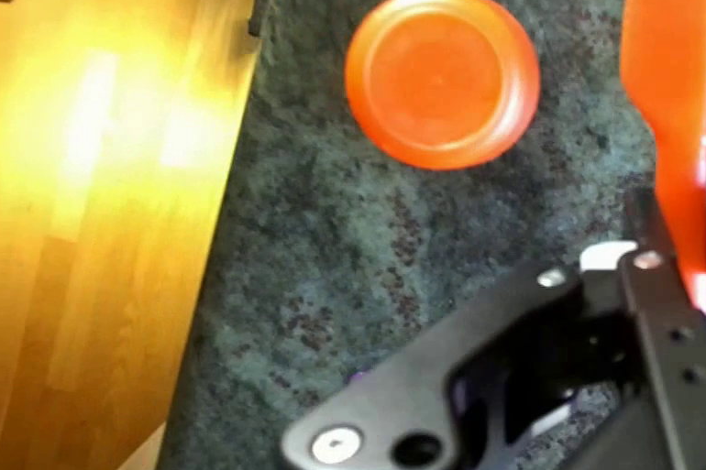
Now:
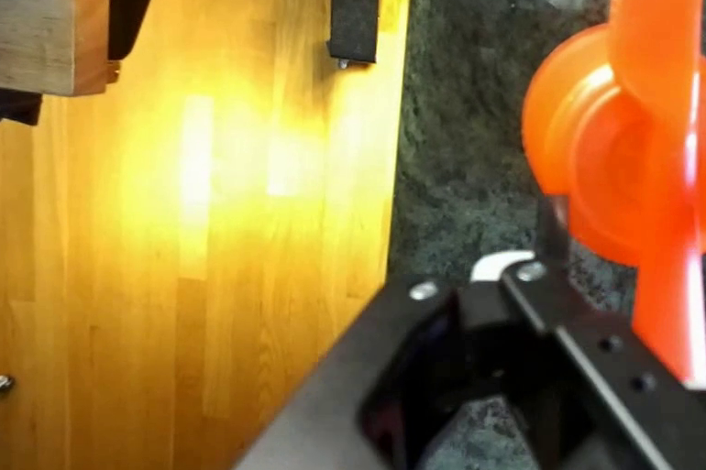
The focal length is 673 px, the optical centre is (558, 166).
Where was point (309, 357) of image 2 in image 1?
[174, 337]
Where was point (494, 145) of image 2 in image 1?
[338, 80]
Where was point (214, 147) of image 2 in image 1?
[111, 106]
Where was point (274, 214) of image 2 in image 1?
[163, 184]
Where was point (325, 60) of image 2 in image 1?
[244, 39]
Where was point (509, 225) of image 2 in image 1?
[341, 154]
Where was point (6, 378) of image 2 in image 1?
out of view
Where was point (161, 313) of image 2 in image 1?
[20, 271]
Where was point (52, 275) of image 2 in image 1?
out of view
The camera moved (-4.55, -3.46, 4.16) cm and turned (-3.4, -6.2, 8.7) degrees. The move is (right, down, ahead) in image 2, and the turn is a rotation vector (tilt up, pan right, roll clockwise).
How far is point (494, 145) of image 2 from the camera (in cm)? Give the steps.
Match in image 1: (338, 80)
Lens distortion: small
Corrected for the turn = (338, 80) rotated by (3.4, 6.2, -8.7) degrees = (401, 71)
Shift in x = 401 - 494 = -93 px
Pixels from centre = 401 - 558 = -157 px
Depth = (focal length * move right - pixels from centre * move ahead) / shift = (673 * (-4.55) - (-157) * 4.16) / (-93) = (-3062.15 - (-653.12)) / (-93) = -2409.03 / (-93) = 25.9 cm
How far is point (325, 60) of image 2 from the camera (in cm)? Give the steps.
Match in image 1: (244, 39)
Lens distortion: small
Corrected for the turn = (244, 39) rotated by (3.4, 6.2, -8.7) degrees = (308, 46)
Shift in x = 308 - 325 = -17 px
Pixels from centre = 308 - 558 = -250 px
Depth = (focal length * move right - pixels from centre * move ahead) / shift = (673 * (-4.55) - (-250) * 4.16) / (-17) = (-3062.15 - (-1040)) / (-17) = -2022.15 / (-17) = 119.0 cm
